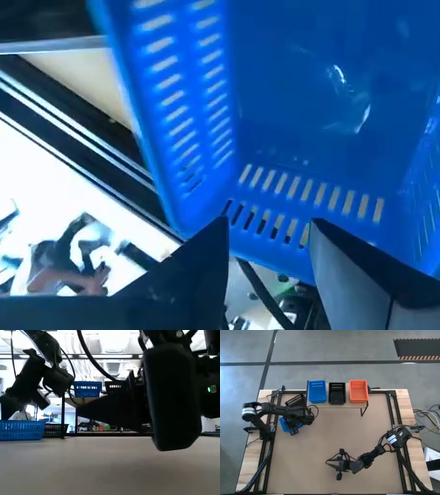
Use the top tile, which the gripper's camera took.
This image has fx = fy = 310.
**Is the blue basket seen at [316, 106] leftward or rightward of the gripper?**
right

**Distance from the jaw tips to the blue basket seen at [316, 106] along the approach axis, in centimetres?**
7.6

